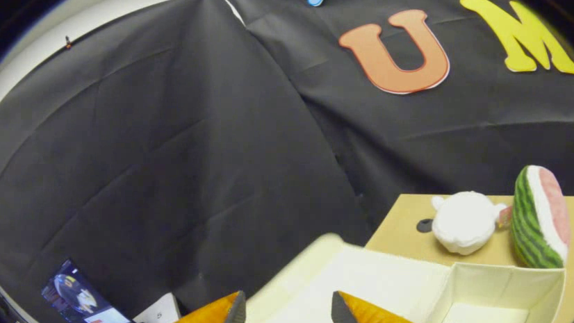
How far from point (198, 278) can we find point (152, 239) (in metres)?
0.259

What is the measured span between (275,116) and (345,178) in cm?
43.2

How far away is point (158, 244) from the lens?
2.292 ft

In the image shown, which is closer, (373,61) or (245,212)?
(373,61)

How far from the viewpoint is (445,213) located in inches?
15.52

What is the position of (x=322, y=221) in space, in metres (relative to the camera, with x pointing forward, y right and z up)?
(0.925, 0.155, -0.292)

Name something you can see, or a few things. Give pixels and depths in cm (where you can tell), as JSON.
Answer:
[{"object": "watermelon-slice toy", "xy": [538, 218]}, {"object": "white plush toy", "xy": [465, 221], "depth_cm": 33.4}, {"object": "table", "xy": [399, 219], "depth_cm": 62.1}, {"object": "storage box", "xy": [510, 289]}]

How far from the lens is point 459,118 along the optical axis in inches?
20.68

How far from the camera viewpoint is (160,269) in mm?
684

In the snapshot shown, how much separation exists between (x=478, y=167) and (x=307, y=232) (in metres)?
0.739

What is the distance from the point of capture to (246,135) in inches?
33.49

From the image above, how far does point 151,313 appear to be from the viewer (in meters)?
0.582

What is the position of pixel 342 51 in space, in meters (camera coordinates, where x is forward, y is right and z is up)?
(0.711, 0.193, 0.473)

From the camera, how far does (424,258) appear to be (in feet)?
1.341

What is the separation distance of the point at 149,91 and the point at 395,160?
1010 mm

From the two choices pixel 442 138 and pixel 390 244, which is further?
pixel 442 138

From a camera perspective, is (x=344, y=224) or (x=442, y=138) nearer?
(x=442, y=138)

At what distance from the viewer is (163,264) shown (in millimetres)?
693
